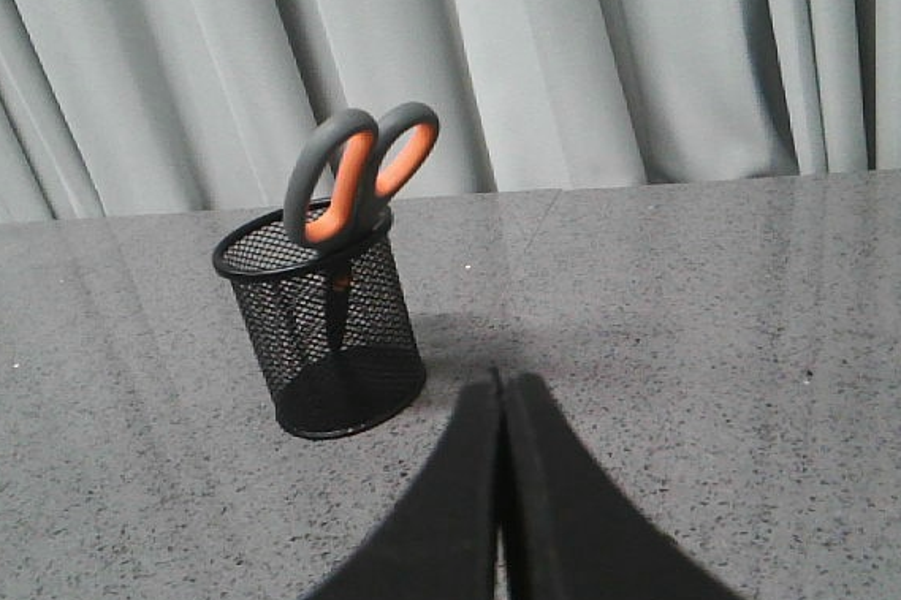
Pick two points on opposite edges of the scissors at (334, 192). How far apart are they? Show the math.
Real size ≈ 7.2 cm
Opposite edges: (298, 243), (399, 105)
Size in pixels = √((399 - 298)² + (243 - 105)²) = 171 px
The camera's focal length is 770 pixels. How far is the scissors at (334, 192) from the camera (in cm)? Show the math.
Depth = focal length · real size / size in pixels = 770 · 7.2 / 171 = 32.4 cm
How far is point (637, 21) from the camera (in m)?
0.61
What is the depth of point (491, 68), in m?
0.63
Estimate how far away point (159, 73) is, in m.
0.75
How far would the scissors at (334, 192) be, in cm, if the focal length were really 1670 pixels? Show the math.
Depth = focal length · real size / size in pixels = 1670 · 7.2 / 171 = 70.3 cm
